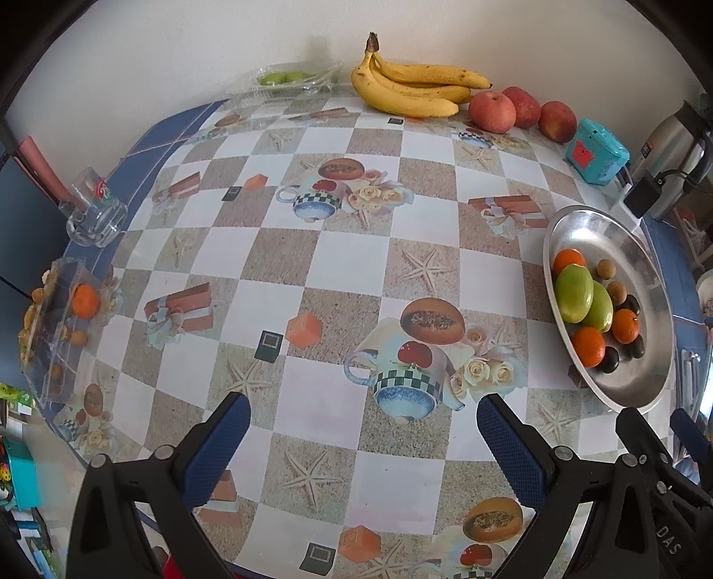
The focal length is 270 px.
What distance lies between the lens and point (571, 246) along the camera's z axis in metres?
0.235

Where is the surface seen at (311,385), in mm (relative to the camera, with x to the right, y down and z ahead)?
(-38, 54, 202)

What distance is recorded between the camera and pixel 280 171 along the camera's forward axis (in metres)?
0.289

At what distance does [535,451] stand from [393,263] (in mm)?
195

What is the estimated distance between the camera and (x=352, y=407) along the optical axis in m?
0.195

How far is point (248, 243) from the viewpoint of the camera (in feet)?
0.831

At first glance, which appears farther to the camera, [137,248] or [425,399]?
[137,248]

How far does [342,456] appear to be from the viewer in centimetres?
18.2

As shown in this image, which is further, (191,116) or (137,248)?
(191,116)

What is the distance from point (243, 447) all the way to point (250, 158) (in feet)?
1.115

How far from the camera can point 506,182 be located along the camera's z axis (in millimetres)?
270

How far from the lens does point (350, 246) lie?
245 millimetres

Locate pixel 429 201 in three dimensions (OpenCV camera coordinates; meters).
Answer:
(0.071, -0.117, 0.261)

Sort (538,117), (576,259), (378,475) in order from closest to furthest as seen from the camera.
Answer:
(378,475), (576,259), (538,117)

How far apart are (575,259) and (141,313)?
1.473 feet

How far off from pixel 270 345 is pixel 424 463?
15.2 cm

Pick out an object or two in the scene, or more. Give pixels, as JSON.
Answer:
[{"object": "glass mug", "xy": [96, 214]}, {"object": "clear box", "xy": [54, 325]}, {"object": "steel bowl", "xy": [642, 383]}]

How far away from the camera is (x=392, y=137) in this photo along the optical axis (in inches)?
11.78
